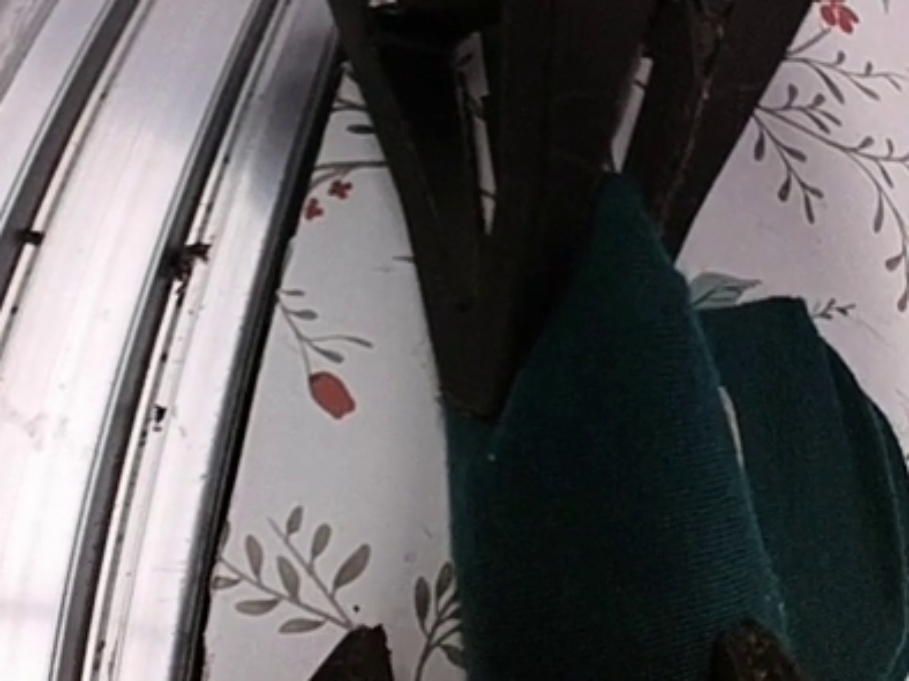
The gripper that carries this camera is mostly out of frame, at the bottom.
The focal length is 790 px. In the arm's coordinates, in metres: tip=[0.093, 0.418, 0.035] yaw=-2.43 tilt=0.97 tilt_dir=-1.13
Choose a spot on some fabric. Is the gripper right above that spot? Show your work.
Fabric: at (614, 534)
Going straight down, the gripper lands at: (554, 659)
Offset right in the image ~ 0.004 m
Offset up in the image ~ 0.015 m
Image right, in the arm's axes = (cos(yaw), sin(yaw)) = (cos(-2.43), sin(-2.43)) = (-0.757, -0.653)
Image up, in the arm's axes = (-sin(yaw), cos(yaw)) = (0.653, -0.757)
Move = offset right * image right + offset up * image up = 0.004 * (-0.757, -0.653) + 0.015 * (0.653, -0.757) = (0.007, -0.014) m
New position = tip + move = (0.093, 0.418) + (0.007, -0.014) = (0.100, 0.404) m
Distance to move = sqrt(0.007**2 + (-0.014)**2) = 0.016 m
Lined up (within 0.02 m)? 0.016 < 0.02, so yes
